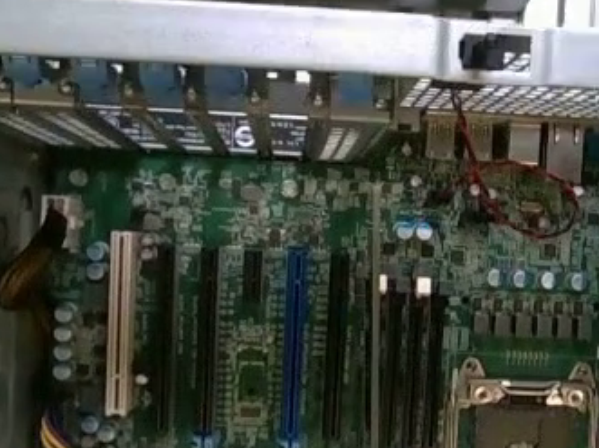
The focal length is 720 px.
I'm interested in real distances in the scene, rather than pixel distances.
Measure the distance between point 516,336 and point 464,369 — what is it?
30mm

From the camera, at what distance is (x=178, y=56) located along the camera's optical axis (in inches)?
7.72

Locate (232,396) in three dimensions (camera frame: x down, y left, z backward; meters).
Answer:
(0.084, 0.032, -0.340)

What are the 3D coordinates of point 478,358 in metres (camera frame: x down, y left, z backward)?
(0.066, -0.088, -0.345)

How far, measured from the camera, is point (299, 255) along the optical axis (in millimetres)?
341

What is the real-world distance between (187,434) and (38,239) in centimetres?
12.1

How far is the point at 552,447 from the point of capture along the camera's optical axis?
1.123 ft

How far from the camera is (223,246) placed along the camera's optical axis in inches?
13.56

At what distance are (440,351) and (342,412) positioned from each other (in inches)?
2.21

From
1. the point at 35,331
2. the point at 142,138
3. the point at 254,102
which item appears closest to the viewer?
the point at 254,102

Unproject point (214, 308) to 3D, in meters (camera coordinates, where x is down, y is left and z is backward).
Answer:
(0.040, 0.040, -0.338)

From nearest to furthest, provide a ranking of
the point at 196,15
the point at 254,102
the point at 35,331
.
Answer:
the point at 196,15 → the point at 254,102 → the point at 35,331

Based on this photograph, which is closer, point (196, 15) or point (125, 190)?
point (196, 15)

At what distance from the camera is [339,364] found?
34.0cm

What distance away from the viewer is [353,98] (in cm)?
23.5

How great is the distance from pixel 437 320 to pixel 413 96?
131 mm

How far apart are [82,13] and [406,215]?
19.4cm

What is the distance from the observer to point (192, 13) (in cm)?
19.6

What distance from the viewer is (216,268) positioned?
1.105 ft

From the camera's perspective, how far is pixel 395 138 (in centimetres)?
34.9

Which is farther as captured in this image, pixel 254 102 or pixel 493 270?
pixel 493 270

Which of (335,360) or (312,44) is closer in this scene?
(312,44)

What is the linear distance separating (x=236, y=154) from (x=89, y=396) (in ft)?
0.442
